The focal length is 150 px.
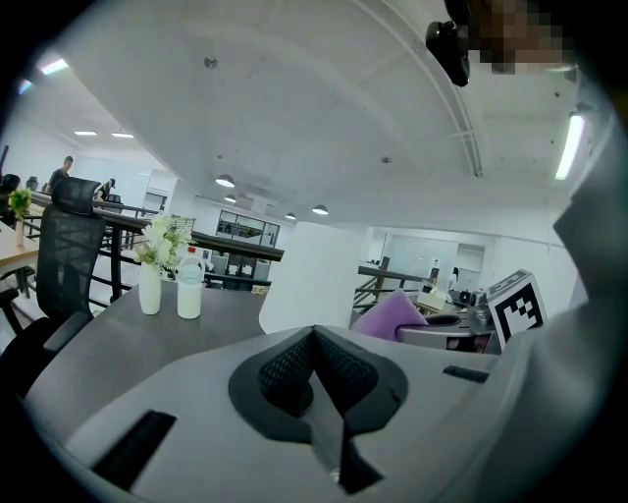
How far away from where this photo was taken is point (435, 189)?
2.842 meters

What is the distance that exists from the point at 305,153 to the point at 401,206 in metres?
2.898

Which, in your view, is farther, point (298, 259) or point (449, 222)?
point (449, 222)

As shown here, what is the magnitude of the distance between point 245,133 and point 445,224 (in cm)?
512.0

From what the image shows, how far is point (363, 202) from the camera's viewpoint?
4.509 m

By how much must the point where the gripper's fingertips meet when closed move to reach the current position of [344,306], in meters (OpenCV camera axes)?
(0.038, 0.030, 0.105)

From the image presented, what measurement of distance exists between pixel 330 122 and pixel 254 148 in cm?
208.3

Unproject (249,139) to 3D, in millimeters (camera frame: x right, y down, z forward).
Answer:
(-1566, -2698, 2917)

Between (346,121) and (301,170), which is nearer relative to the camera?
(346,121)

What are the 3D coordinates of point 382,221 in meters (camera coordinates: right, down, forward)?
(2.003, -0.883, 4.112)

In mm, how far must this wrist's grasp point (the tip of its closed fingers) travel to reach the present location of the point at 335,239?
125

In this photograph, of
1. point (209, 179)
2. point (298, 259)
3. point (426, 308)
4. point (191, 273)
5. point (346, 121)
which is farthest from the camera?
point (209, 179)

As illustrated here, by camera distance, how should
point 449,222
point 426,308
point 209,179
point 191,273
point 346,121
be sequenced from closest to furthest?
point 191,273 → point 426,308 → point 346,121 → point 449,222 → point 209,179

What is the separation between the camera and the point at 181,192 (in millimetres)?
3862

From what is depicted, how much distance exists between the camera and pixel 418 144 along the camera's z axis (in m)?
2.173

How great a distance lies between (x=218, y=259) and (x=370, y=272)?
7348mm

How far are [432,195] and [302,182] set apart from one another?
3864 mm

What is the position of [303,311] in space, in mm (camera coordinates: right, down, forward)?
(-15, 84, 196)

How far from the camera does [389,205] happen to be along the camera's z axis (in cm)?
386.4

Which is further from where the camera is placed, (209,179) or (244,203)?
(244,203)

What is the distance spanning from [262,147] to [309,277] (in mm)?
4253

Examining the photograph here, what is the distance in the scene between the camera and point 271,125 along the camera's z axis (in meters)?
2.502

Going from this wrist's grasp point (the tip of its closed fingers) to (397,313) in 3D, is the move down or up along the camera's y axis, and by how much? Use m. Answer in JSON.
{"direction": "down", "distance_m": 0.038}

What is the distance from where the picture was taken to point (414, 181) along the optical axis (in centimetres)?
317.1

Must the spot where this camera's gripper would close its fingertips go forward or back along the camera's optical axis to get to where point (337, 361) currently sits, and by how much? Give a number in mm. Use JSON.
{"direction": "back", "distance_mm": 29}

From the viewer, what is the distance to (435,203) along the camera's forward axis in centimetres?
292.0

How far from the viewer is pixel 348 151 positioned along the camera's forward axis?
3.022 meters
